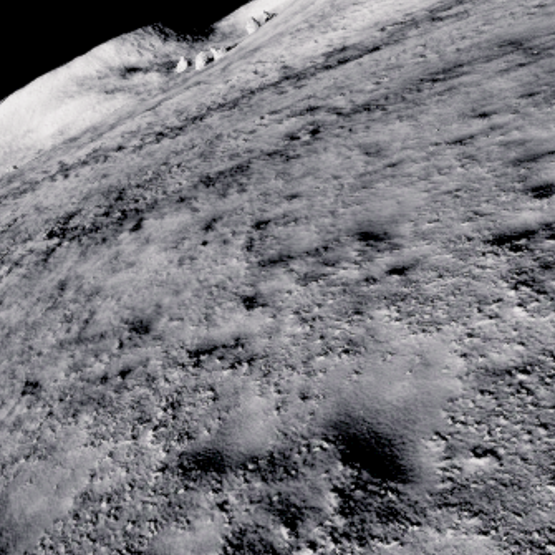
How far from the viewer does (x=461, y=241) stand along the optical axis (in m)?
6.16

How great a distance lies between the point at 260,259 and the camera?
29.5 ft

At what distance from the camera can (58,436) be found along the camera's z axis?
7.15m

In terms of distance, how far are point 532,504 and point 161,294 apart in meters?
7.91

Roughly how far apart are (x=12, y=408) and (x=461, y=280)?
7082 mm

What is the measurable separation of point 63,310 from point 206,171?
774cm

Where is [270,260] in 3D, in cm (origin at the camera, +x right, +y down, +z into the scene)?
(-5, -25, 871)

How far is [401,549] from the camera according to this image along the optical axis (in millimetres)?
3171

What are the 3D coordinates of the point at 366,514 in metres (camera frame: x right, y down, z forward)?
(0.63, 1.65, 3.55)

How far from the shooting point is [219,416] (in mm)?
5638

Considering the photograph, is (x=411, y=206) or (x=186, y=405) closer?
(x=186, y=405)

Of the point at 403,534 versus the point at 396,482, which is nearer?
the point at 403,534

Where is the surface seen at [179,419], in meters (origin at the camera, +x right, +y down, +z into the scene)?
(-1.02, 1.58, 5.99)

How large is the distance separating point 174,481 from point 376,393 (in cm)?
209

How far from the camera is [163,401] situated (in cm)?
653

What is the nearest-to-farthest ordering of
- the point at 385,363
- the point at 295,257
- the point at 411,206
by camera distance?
the point at 385,363
the point at 411,206
the point at 295,257

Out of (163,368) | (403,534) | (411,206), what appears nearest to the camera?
(403,534)

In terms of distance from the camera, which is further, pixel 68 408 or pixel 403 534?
pixel 68 408

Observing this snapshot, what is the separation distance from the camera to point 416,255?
6.41m

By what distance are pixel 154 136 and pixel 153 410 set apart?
111ft

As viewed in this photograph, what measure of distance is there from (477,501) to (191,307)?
616 cm

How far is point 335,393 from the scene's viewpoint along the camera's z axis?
4952 mm

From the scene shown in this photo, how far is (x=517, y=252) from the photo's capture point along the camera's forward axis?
210 inches
